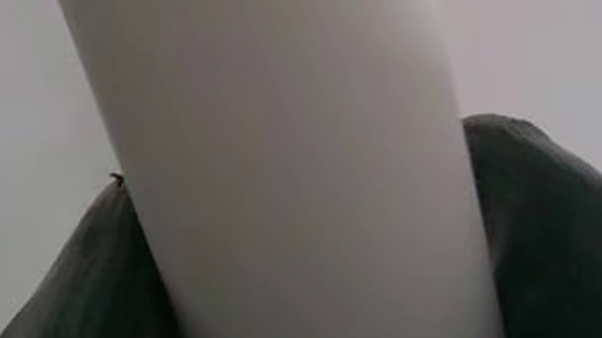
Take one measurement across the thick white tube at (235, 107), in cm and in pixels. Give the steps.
Actual size ≈ 3.3 cm
Endpoints: (110, 136), (446, 60)
Size in the image = √((446 − 110)² + (136 − 60)²) = 344 px
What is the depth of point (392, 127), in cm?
6.5
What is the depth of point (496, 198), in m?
0.073
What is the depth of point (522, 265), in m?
0.067
